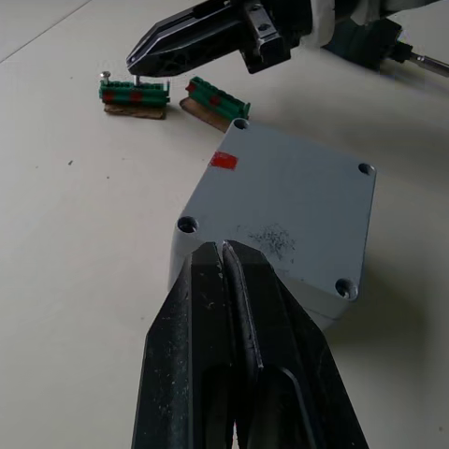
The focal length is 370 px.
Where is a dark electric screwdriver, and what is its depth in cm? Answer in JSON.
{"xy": [373, 45], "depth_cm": 31.5}
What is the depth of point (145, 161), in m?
0.242
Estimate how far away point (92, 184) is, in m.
0.225
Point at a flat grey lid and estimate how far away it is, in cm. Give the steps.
Pixel: (289, 211)
Opposite edges: (205, 171), (367, 234)
Apparent size = √((367 − 205)² + (234 − 171)²) = 174 px
True size ≈ 7.3 cm
Distance = focal length × true size / apparent size = 370 × 7.3 / 174 = 15.5 cm
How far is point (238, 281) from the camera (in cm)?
7.5
